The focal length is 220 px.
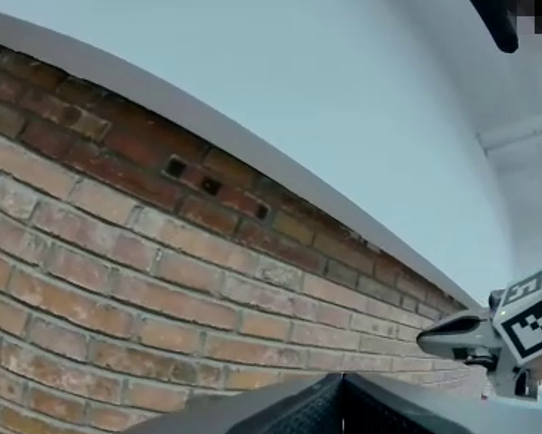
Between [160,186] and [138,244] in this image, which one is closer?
[138,244]

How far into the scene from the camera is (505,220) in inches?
58.42

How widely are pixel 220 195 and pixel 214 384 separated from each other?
1.220ft

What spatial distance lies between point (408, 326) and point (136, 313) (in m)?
0.822

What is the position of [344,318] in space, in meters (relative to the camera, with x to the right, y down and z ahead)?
(0.189, 0.269, 0.529)

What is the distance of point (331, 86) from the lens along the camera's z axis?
1.624ft

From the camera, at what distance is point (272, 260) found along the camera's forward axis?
487mm

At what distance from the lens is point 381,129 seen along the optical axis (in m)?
0.555

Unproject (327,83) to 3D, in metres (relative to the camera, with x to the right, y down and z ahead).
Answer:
(0.112, -0.315, 0.489)

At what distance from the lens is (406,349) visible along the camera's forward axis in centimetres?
61.0

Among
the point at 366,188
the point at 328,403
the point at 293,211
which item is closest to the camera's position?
the point at 328,403

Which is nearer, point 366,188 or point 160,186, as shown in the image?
point 160,186

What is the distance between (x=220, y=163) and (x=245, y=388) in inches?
18.48

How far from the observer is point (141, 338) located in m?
0.344

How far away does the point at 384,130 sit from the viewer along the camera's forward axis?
1.845 ft

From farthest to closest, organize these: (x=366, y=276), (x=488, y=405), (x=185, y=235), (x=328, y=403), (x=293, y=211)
(x=366, y=276)
(x=293, y=211)
(x=185, y=235)
(x=328, y=403)
(x=488, y=405)

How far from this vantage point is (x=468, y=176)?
92.3 centimetres

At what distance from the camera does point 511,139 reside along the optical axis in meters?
1.097

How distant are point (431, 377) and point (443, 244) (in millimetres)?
647

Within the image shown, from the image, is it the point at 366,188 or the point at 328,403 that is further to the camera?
the point at 366,188

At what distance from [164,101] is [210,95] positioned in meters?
0.084

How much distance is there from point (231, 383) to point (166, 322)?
173 mm

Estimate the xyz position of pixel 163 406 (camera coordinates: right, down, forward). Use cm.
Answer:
(-22.0, 32.0, 31.5)
